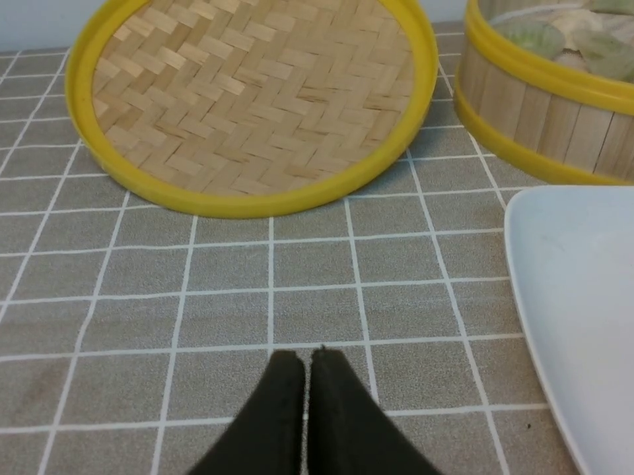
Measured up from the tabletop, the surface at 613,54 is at 4.1 centimeters.
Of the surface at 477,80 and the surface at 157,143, the surface at 477,80 is higher.
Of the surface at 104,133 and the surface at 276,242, the surface at 104,133 is higher.
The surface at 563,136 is 3.4 centimeters above the tabletop.
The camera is 23.3 centimeters above the tabletop.
